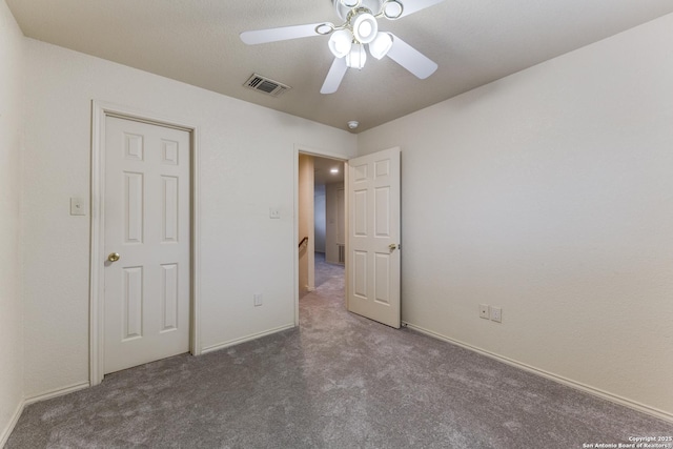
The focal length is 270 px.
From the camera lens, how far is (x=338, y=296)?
13.5 ft

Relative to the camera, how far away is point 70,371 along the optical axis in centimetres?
180

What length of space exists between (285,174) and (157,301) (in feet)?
5.27

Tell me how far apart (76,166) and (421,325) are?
3.15m

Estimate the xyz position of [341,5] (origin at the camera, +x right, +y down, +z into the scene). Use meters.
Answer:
(0.02, -1.12, 1.38)

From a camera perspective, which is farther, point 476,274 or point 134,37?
point 476,274

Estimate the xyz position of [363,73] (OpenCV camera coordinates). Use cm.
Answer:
(21, -117, 208)

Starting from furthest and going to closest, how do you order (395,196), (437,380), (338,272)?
(338,272) > (395,196) > (437,380)

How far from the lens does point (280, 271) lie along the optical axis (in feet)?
9.16

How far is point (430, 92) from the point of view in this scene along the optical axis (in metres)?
2.39

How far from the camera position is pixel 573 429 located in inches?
57.7

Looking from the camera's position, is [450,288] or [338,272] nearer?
[450,288]

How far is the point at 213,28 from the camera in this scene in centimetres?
163

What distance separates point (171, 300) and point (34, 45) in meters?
1.94

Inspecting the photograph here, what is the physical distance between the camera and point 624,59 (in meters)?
1.66

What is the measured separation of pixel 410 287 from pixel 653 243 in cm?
178

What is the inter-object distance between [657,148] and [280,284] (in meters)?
2.94

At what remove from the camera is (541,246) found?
1.99m

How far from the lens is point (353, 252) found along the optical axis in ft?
10.9

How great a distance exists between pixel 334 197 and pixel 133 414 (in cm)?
653

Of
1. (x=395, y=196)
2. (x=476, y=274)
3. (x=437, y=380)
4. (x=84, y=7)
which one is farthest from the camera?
(x=395, y=196)

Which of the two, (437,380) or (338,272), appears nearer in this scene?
(437,380)

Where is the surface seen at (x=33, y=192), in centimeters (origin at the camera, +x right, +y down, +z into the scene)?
(-190, -20, 169)
